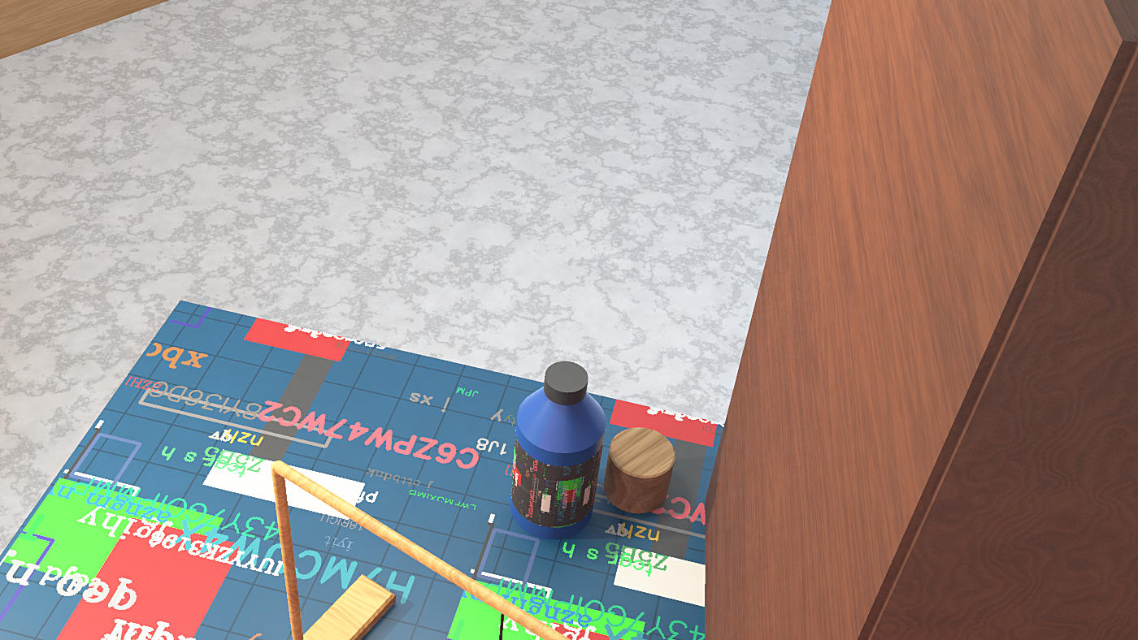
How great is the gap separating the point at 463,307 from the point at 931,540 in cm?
200.0

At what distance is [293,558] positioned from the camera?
73.5 cm

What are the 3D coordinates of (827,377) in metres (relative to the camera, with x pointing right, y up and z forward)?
(0.118, -0.026, 0.565)

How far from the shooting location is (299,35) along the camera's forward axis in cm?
304.4

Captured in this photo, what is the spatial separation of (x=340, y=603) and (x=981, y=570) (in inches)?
21.29

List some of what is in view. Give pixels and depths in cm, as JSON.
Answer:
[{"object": "cylinder", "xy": [639, 469], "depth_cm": 92.2}]

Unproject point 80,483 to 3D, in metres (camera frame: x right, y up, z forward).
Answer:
(-0.367, -0.123, 0.926)

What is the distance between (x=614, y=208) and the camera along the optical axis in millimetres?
2645

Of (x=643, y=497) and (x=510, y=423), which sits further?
(x=510, y=423)

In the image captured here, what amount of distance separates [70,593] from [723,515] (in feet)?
1.50

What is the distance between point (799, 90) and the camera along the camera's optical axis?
3050 millimetres

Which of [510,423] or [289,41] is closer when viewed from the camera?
[510,423]

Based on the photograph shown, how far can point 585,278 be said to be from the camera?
8.111 feet

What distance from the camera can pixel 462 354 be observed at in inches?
90.06

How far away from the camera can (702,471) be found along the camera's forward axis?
0.98 metres

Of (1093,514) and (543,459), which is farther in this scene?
(543,459)

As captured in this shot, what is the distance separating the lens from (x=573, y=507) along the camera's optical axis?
902 millimetres

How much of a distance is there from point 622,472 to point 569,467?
0.07m
